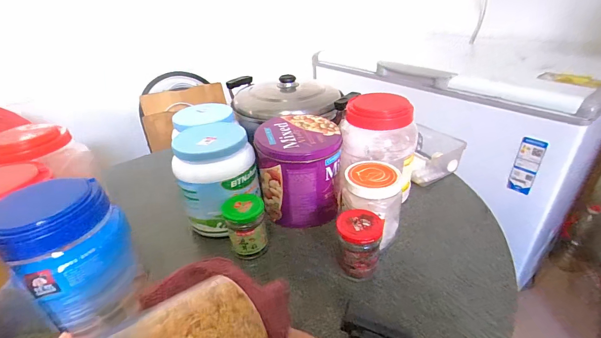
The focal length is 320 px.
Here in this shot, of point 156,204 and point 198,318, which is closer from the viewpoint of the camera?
point 198,318

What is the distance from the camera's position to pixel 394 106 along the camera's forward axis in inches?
21.56

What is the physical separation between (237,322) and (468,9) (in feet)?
5.438

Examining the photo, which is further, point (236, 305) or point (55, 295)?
point (55, 295)

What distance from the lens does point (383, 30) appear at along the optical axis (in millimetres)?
1775

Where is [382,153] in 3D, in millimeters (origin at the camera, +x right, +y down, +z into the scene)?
(140, -27, 538)

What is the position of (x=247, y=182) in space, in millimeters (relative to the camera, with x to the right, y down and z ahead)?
(-88, 22, 528)

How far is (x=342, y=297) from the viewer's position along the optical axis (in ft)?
1.483

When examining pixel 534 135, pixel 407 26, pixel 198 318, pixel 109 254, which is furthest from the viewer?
pixel 407 26

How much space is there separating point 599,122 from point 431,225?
85.0 centimetres

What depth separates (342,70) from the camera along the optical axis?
1.443 metres

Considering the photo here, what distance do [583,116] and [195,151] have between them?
93.7 centimetres

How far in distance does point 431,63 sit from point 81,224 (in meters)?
1.722

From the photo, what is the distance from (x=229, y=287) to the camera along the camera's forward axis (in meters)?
0.269

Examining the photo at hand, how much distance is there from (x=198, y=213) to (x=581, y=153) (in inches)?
51.18

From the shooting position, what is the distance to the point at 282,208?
1.830 feet

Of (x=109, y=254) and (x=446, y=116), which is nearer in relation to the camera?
(x=109, y=254)

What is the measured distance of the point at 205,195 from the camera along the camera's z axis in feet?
1.679

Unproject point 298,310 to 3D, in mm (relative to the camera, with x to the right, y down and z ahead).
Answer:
(-3, 192, 430)

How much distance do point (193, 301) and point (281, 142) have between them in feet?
1.027

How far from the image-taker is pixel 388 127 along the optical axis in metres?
0.536

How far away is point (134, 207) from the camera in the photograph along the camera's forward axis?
2.179 feet

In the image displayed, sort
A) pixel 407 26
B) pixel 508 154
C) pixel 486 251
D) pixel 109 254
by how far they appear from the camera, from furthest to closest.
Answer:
pixel 407 26 > pixel 508 154 > pixel 486 251 > pixel 109 254
